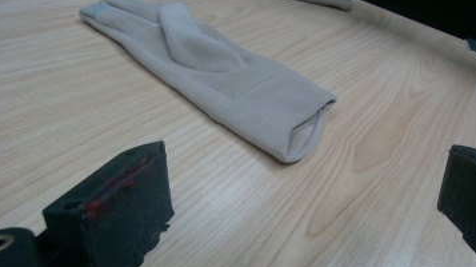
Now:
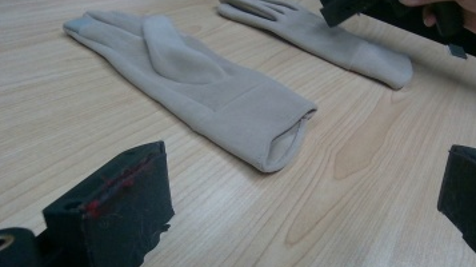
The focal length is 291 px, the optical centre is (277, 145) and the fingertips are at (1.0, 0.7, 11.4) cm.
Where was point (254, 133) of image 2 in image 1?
[273, 123]
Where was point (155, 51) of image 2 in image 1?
[172, 38]
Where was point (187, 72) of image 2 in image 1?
[204, 60]
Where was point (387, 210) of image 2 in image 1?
[409, 204]
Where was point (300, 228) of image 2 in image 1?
[321, 220]
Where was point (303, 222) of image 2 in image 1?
[324, 213]
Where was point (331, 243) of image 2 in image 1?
[353, 236]
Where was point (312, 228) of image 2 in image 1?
[334, 220]
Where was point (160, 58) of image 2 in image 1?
[177, 45]
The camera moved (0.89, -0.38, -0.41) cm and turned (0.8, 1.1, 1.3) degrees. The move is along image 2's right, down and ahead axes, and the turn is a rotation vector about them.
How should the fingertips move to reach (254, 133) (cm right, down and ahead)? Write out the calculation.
Same point in image 1: (273, 123)
Lens distortion: small
With the camera's turn undone = (273, 123) rotated by (-0.8, -1.1, -1.3) degrees = (267, 127)
Shift in x = 267 - 254 = 13 px
Pixels from centre = 267 - 277 = -10 px
Depth = (focal length × move right - pixels from centre × move ahead) / shift = (291 × 0.89 - (-10) × (-0.41)) / 13 = (258.99 - 4.1) / 13 = 254.89 / 13 = 19.6 cm
Right of the camera = (x - centre x) × depth / focal length = (254 - 277) × 19.6 / 291 = -1.5 cm
Down from the camera = (y - centre y) × depth / focal length = (133 - 145) × 19.6 / 291 = -0.8 cm
From the fingertips = (right, down, depth) - fingertips = (-1.5, -0.8, 19.6) - (1.0, 0.7, 11.4) = (-2.5, -1.5, 8.2) cm
If I closed now, would that point be between the fingertips? no
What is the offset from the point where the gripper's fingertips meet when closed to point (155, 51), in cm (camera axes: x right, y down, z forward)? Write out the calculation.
Same point in image 1: (172, 38)
Lens distortion: small
With the camera's turn undone = (172, 38) rotated by (-0.8, -1.1, -1.3) degrees = (164, 44)
Shift in x = 164 - 155 = 9 px, too small to triangulate
Estimated depth ≈ 23.4 cm
Right of the camera ≈ -9.9 cm
Down from the camera ≈ -7.7 cm
From the fingertips = (right, down, depth) - fingertips = (-9.9, -7.7, 23.4) - (1.0, 0.7, 11.4) = (-10.9, -8.4, 12.0) cm
If I closed now, would that point be between the fingertips? no
